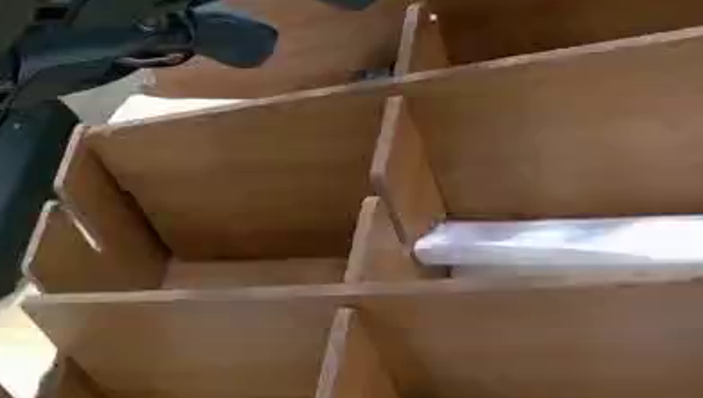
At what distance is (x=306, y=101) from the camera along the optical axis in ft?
0.59

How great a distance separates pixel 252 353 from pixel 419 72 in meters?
0.07

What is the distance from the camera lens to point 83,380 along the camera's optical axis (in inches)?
8.51

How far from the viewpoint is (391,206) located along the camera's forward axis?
0.541 ft

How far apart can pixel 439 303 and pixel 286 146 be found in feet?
0.21

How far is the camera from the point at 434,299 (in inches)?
5.85

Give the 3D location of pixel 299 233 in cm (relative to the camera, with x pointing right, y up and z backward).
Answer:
(-1.4, -1.0, -21.2)

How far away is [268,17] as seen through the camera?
0.20 metres

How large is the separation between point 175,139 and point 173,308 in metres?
0.05

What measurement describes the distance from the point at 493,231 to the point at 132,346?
95mm

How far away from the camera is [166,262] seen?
0.24m

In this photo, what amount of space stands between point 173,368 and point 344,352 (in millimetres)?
65

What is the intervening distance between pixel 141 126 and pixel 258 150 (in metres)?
0.03

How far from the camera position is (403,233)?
169mm

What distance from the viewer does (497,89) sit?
16.4 cm

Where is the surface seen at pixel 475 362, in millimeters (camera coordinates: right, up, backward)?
(25, -34, -157)

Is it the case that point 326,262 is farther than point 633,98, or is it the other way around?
point 326,262

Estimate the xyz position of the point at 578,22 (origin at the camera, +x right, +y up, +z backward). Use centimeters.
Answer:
(4.9, 3.8, -17.3)

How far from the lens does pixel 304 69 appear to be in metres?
0.21
